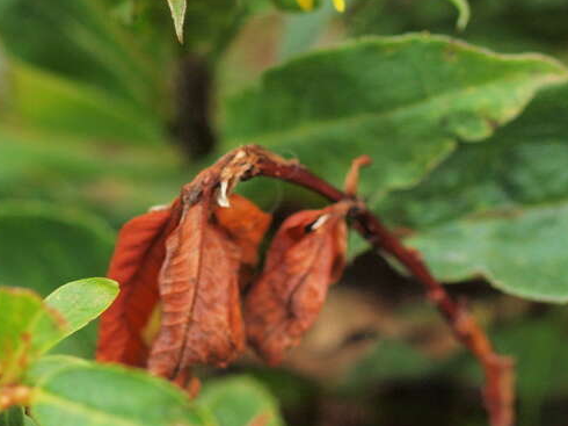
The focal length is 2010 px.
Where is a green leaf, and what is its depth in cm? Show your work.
Pixel: (385, 105)
Edges: (225, 124), (565, 76)
Size in the image = √((565 − 225)² + (124 − 76)²) = 343 px
Real size ≈ 3.3 cm
Distance = focal length × real size ÷ size in the image = 2010 × 3.3 ÷ 343 = 19.3 cm
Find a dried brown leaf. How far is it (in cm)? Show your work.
Pixel: (295, 281)
Edges: (260, 355), (330, 206)
Size in the image = √((330 − 260)² + (355 − 206)²) = 165 px
Real size ≈ 1.5 cm
Distance = focal length × real size ÷ size in the image = 2010 × 1.5 ÷ 165 = 18.3 cm
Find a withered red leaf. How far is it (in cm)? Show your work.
Pixel: (199, 291)
Edges: (182, 380), (213, 189)
Size in the image = √((213 − 182)² + (380 − 189)²) = 193 px
Real size ≈ 1.7 cm
Distance = focal length × real size ÷ size in the image = 2010 × 1.7 ÷ 193 = 17.7 cm
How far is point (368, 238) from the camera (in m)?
0.185
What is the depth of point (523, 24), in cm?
23.0
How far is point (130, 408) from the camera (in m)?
0.144
